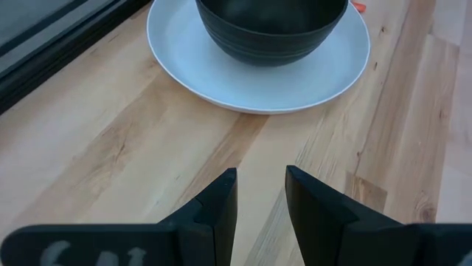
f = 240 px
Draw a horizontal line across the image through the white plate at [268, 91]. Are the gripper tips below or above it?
The gripper tips appear below the white plate at [268, 91] in the image.
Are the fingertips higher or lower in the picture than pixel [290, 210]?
The fingertips are higher in the picture.
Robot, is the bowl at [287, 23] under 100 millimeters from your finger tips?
no
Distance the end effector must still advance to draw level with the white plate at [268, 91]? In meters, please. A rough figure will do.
The forward offset of the white plate at [268, 91] from the gripper's fingertips along the gripper's axis is 0.16 meters.
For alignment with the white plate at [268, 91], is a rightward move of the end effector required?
yes
